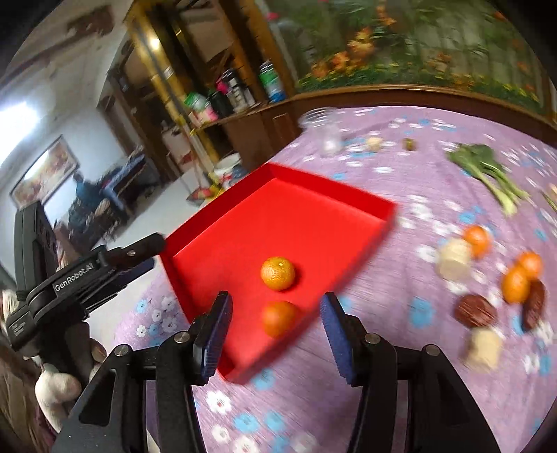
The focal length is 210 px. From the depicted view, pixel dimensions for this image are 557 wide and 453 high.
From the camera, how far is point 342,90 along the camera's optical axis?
994mm

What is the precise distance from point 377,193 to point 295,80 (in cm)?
137.3

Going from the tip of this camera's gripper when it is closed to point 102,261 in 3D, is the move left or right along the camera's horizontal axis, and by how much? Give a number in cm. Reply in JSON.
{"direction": "left", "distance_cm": 11.6}

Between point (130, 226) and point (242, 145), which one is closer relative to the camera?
point (242, 145)

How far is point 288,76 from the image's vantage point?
1.137m

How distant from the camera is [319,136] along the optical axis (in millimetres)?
364

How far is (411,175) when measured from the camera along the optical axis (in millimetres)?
269

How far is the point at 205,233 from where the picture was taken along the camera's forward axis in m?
0.324

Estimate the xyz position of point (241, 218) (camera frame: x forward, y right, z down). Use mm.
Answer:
(321, -51, -33)

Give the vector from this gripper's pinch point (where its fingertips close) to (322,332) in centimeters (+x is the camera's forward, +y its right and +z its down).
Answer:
(4.4, 4.1, 4.5)

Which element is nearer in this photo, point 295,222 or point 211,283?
point 211,283

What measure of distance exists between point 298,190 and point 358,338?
27.6 cm

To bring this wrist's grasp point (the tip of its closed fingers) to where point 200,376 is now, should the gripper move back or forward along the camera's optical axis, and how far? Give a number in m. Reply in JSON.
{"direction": "back", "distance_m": 0.068}

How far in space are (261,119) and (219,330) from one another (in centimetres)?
151.5

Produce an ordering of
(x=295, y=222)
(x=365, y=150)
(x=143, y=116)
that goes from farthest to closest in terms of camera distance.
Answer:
(x=143, y=116), (x=365, y=150), (x=295, y=222)

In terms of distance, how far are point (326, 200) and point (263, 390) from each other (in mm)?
241

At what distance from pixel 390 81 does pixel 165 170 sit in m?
3.535

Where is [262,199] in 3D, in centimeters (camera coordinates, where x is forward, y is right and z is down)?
(33.7, -2.1, -6.5)

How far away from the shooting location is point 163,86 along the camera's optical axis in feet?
5.083

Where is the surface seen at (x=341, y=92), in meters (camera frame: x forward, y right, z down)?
(1.006, 0.393, -0.882)

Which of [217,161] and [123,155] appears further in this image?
[123,155]

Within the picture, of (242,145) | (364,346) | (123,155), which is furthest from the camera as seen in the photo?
(123,155)

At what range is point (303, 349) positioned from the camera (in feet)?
0.552

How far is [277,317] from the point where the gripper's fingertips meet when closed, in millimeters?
44

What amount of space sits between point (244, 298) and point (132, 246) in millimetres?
127

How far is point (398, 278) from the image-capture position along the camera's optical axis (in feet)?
0.584

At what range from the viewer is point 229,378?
0.448 feet
